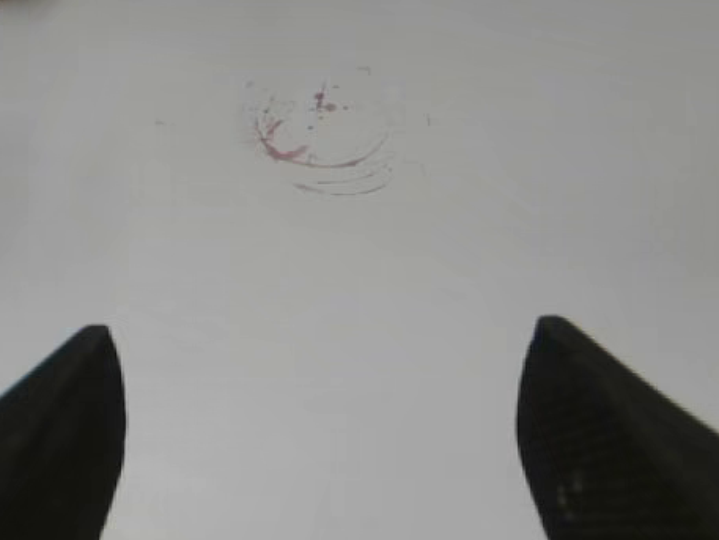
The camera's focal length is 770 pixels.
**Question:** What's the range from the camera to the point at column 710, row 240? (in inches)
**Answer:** 16 in

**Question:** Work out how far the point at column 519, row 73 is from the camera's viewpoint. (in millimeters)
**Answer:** 483 mm

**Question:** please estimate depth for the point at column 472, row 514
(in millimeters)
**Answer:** 325 mm

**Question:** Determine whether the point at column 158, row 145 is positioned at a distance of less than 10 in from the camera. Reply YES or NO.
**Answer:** NO

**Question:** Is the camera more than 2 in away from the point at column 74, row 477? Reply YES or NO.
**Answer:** YES

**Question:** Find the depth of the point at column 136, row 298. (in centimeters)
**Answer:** 38 cm

